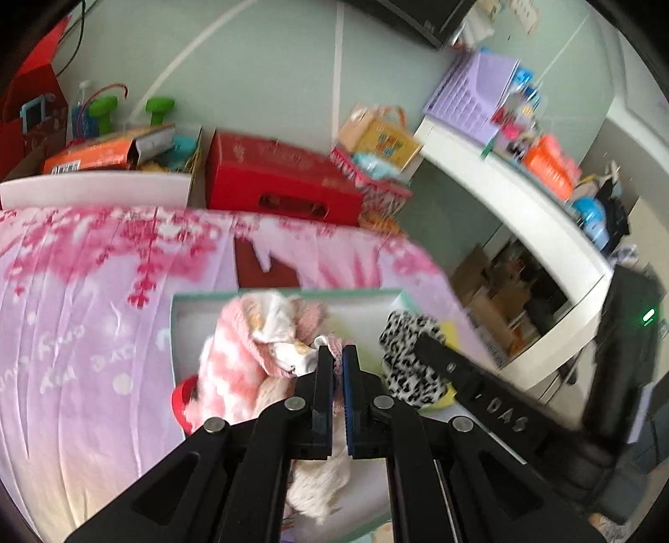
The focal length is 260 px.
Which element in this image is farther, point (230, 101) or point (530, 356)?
point (230, 101)

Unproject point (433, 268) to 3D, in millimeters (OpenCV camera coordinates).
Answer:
(214, -40, 519)

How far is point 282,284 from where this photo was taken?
306mm

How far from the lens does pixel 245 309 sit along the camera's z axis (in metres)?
0.135

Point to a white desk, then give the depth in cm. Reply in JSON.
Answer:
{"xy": [502, 201], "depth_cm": 48.1}

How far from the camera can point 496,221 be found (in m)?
1.409

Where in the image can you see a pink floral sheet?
(83, 292)

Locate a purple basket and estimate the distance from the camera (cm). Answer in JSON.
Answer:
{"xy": [472, 92], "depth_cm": 48.5}

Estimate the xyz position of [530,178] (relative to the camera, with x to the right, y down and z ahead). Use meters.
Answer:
(0.449, -0.249, 0.416)

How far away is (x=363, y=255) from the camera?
0.429 meters

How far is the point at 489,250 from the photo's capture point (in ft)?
5.181

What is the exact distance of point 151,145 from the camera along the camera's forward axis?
0.971 ft

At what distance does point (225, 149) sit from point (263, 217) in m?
0.191

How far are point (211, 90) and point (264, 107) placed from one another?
0.152 m

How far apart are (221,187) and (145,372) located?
33.3 cm

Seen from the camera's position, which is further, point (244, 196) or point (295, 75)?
point (295, 75)

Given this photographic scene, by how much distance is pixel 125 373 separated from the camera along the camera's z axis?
15.0 cm

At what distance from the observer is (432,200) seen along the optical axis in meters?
1.042

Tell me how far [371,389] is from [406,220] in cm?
108.1

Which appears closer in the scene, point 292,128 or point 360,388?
point 360,388
